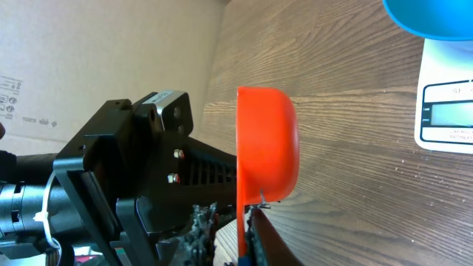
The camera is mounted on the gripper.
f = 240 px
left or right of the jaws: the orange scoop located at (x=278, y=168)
Right
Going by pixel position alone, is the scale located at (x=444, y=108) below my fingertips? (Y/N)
N
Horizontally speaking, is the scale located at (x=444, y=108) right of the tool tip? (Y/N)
Y
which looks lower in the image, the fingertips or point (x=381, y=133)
The fingertips
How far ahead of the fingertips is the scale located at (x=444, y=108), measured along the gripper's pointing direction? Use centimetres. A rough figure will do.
14 centimetres
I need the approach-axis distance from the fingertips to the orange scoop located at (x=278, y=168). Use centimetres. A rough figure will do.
2 centimetres
